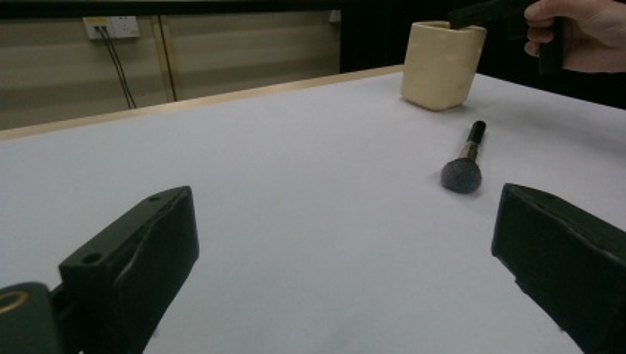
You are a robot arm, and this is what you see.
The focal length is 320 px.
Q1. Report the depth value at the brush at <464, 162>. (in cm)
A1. 29 centimeters

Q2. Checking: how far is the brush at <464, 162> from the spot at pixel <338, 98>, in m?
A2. 0.25 meters

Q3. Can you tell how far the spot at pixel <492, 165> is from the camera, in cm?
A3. 34 centimeters

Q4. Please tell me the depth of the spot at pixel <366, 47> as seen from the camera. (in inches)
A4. 57 inches

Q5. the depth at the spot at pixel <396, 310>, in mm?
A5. 186 millimeters

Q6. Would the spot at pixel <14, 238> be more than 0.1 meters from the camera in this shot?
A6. yes

